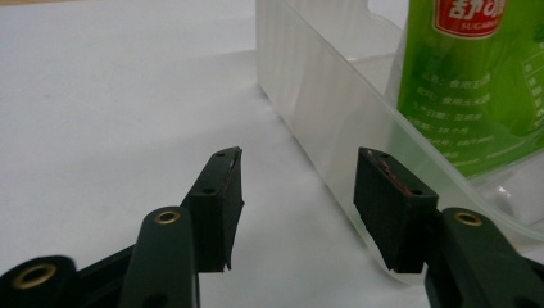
**Question:** The spot at <502, 199> and the spot at <161, 31>: which of them is farther from the lens?
**Answer:** the spot at <161, 31>

**Question:** tub wall visible?
**Answer:** yes

